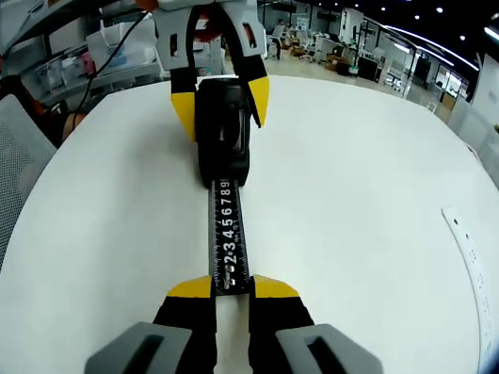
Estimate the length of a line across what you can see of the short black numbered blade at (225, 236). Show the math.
True span ≈ 2.3 cm
Endpoints: (210, 237), (243, 236)
Span in the image = √((243 - 210)² + (237 - 236)²) = 33 px
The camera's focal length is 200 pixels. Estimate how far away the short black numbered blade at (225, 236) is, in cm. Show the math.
Distance from the camera = focal length × true span / span in the image = 200 × 2.3 / 33 = 13.9 cm
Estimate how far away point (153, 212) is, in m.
0.16
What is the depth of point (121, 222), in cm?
15.5
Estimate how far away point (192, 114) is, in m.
0.16
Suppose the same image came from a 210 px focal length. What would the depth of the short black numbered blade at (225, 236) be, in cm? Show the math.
Distance from the camera = focal length × true span / span in the image = 210 × 2.3 / 33 = 14.6 cm
